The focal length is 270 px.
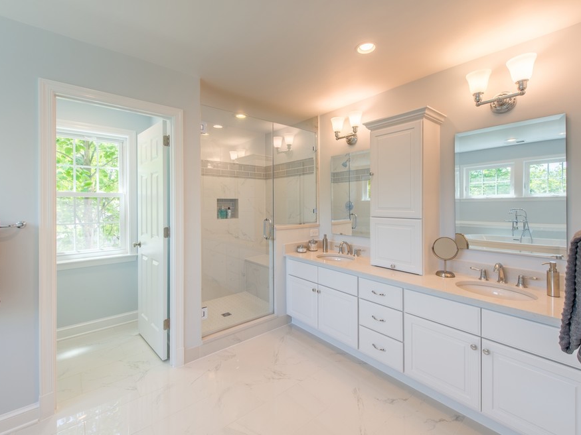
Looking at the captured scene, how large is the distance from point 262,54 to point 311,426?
255cm

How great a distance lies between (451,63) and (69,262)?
3.90 metres

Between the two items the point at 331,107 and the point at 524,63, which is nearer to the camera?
the point at 524,63

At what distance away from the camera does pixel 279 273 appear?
121 inches

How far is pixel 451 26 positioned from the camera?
5.43ft

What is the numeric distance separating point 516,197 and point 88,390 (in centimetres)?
336

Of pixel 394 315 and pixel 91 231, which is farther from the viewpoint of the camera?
pixel 91 231

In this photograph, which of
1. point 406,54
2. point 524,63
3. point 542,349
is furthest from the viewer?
point 406,54

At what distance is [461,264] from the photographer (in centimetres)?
208

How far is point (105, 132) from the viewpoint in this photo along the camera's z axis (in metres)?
2.97

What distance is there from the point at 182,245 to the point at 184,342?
841 mm

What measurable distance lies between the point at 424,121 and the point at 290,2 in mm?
1258

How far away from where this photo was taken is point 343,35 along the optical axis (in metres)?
1.76

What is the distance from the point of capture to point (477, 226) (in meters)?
2.00

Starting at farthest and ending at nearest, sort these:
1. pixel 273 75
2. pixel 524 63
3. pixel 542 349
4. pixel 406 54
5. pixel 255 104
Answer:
pixel 255 104 → pixel 273 75 → pixel 406 54 → pixel 524 63 → pixel 542 349

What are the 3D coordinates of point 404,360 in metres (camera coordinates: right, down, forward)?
(0.83, 1.04, 1.94)

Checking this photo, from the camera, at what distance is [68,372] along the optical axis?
2271mm

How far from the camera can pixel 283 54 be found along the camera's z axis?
199 centimetres

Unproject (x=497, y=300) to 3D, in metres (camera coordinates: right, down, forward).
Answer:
(1.22, 0.49, 1.56)

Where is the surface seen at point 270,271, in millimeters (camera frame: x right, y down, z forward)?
(-223, 621, 3107)

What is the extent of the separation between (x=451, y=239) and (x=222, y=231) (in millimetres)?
2275

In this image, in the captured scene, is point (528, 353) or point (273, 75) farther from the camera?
point (273, 75)

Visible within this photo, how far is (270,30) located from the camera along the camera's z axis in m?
1.73
